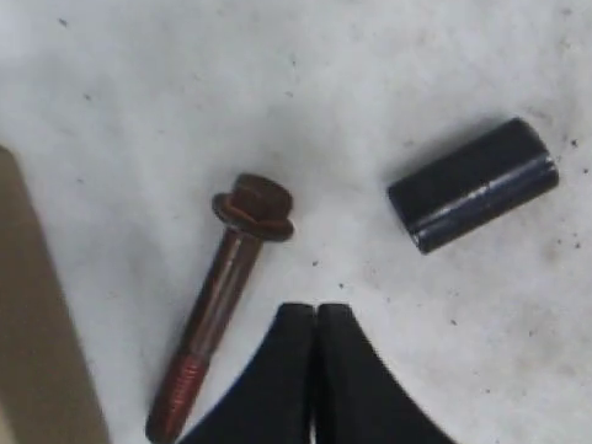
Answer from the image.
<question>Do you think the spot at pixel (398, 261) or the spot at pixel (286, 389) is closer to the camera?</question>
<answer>The spot at pixel (286, 389).</answer>
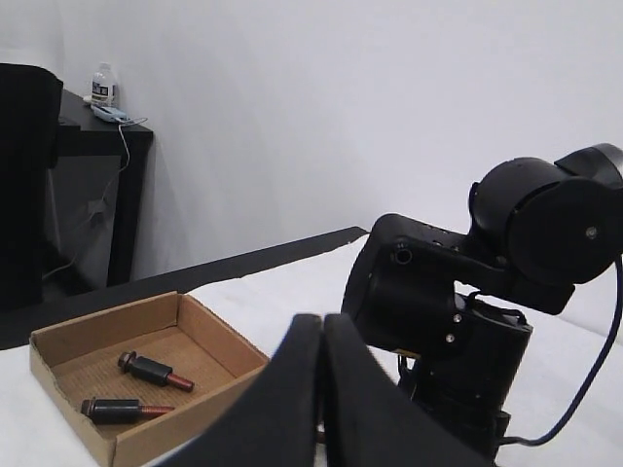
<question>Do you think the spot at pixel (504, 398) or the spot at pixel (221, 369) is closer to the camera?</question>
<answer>The spot at pixel (504, 398).</answer>
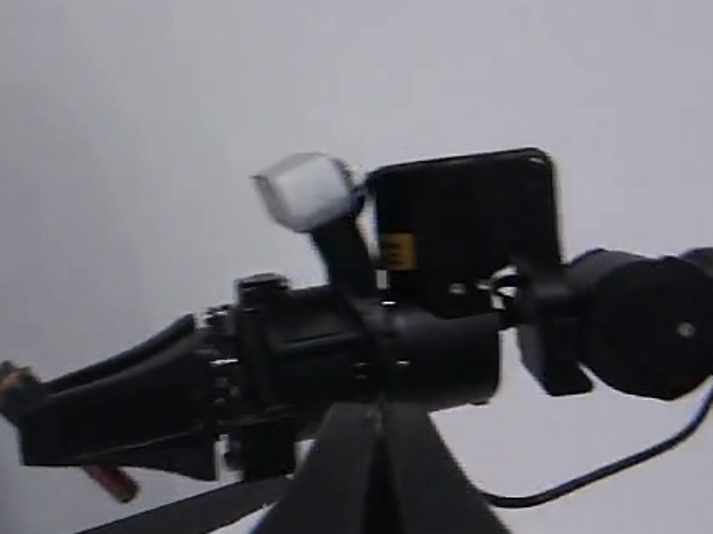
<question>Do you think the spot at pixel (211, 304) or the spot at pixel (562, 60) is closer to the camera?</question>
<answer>The spot at pixel (562, 60).</answer>
